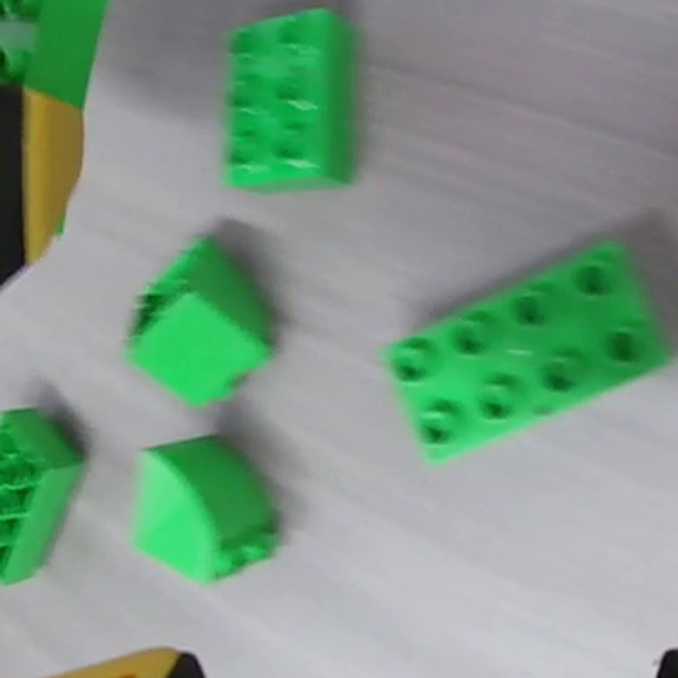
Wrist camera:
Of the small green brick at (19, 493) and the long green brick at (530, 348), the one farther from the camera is the small green brick.
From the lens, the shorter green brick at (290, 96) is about 8 inches away.
